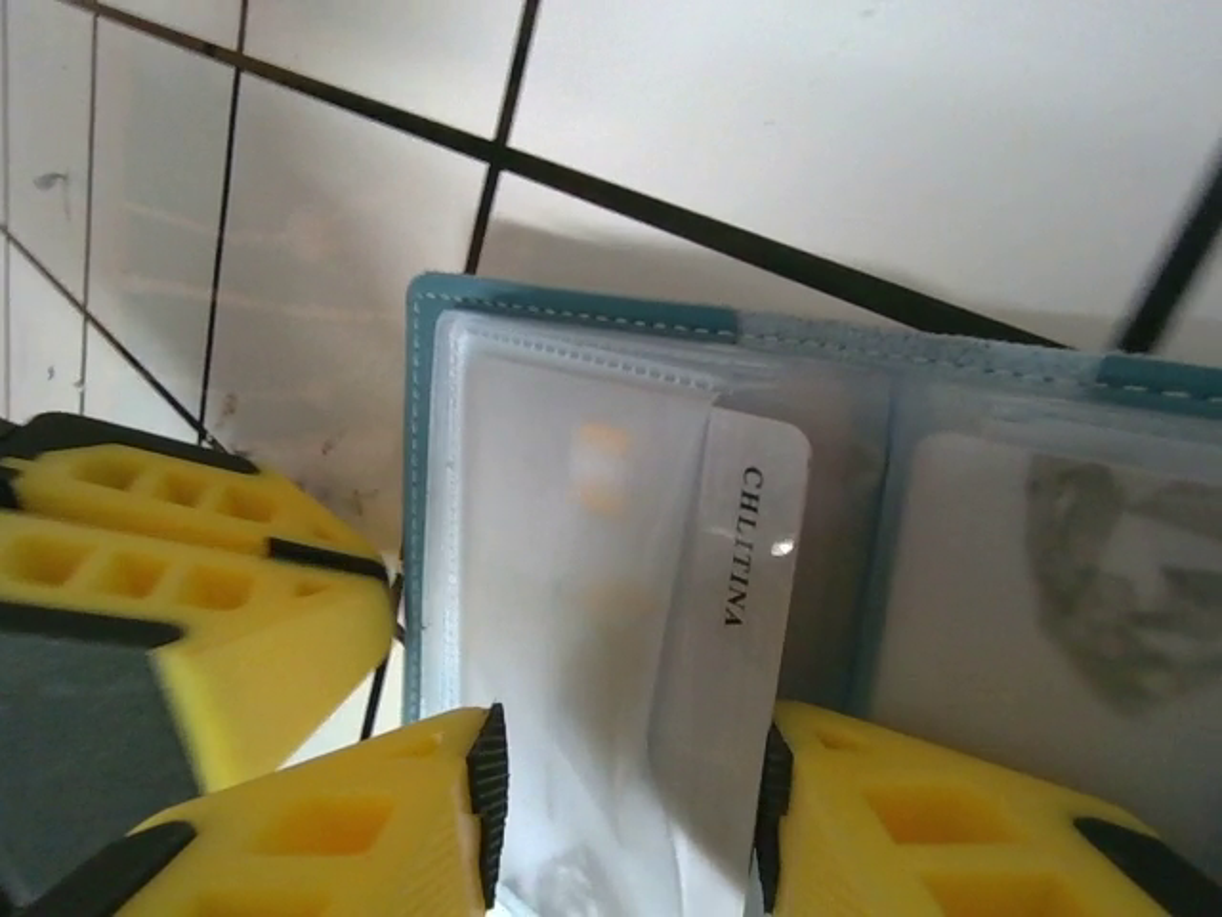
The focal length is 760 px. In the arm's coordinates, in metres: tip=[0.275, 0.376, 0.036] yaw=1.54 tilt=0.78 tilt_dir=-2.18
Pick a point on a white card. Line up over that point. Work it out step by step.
White card: at (745, 574)
Going straight down, the gripper lands at: (650, 732)
Gap right in the image ≈ 0.014 m
Gap up in the image ≈ 0.022 m
Image right, in the arm's axes = (cos(yaw), sin(yaw)) = (cos(1.54), sin(1.54)) = (0.031, 1.000)
Image up, in the arm's axes = (-sin(yaw), cos(yaw)) = (-1.000, 0.031)
Move = gap right × image right + gap up × image up = 0.014 × (0.031, 1.000) + 0.022 × (-1.000, 0.031) = (-0.022, 0.015) m
New position = tip + move = (0.275, 0.376) + (-0.022, 0.015) = (0.253, 0.391) m
Distance to move = √((-0.022)² + 0.015²) = 0.027 m
Lined up to begin with (within 0.02 m)? 0.027 ≥ 0.02, so no
